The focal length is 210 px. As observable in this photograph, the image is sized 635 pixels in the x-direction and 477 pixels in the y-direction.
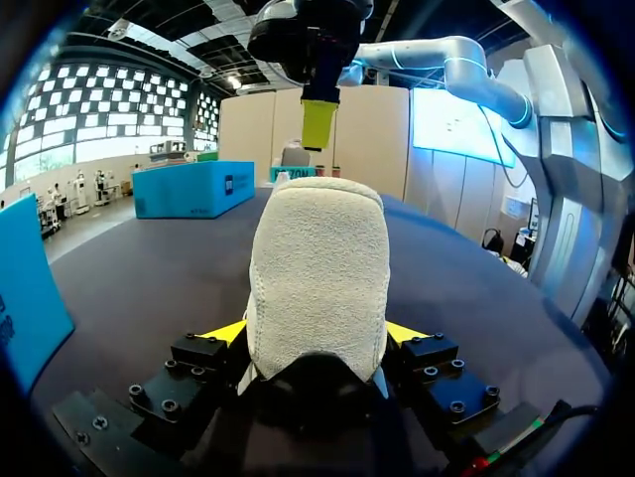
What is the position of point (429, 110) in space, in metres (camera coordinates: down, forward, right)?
(-1.286, 1.520, 1.099)

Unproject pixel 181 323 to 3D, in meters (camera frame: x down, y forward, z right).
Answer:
(0.072, 0.150, -0.121)

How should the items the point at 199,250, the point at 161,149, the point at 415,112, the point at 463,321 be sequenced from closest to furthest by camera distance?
the point at 463,321, the point at 199,250, the point at 415,112, the point at 161,149

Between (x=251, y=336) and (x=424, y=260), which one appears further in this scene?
(x=424, y=260)

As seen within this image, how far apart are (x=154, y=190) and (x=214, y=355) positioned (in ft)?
1.892

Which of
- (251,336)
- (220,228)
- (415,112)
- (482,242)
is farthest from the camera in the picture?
(482,242)

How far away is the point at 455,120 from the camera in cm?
137.0

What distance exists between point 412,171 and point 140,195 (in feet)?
7.555

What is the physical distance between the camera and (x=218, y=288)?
20.9cm

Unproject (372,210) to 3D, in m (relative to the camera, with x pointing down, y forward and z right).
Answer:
(-0.014, 0.088, 0.025)

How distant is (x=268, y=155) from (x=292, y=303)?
2.582 metres

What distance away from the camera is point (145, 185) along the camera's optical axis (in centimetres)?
42.6

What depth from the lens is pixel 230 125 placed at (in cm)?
229.0

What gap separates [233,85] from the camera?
190.22 inches

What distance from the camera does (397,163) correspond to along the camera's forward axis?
2021 mm

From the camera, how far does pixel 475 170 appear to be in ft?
6.137

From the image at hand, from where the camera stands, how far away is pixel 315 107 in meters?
0.131

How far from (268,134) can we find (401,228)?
232.8cm

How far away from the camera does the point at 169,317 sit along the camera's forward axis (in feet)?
0.502

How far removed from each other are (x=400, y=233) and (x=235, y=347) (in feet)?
1.402

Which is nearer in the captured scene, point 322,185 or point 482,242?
point 322,185

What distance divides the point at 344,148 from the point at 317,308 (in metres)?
2.289

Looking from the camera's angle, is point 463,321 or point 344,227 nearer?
point 344,227
